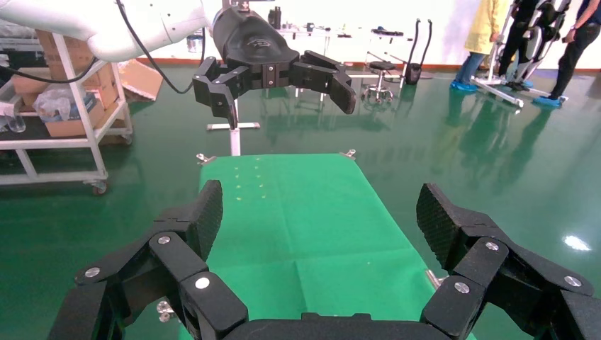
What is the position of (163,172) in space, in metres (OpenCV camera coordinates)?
(-0.950, -0.007, 2.103)

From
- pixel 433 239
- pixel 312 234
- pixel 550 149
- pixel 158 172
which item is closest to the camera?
pixel 433 239

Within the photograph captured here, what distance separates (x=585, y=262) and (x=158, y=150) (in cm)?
286.2

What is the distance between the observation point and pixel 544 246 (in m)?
1.82

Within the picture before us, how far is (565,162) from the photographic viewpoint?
262.8cm

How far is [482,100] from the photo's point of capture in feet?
12.47

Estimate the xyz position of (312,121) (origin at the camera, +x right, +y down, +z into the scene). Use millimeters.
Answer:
(107, -537, 3199)

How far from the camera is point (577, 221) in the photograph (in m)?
2.02

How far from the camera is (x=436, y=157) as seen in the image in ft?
8.66

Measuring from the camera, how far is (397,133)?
3.00 metres

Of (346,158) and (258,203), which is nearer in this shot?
(258,203)

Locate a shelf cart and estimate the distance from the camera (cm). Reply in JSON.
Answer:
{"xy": [64, 106], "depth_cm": 154.7}

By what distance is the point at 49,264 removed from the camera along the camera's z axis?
1.45 meters

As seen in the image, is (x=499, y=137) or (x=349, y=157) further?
(x=499, y=137)

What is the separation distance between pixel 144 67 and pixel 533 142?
13.077 ft

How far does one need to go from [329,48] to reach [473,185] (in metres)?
2.80

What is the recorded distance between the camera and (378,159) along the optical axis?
259.3 centimetres

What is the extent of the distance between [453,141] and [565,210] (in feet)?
3.39
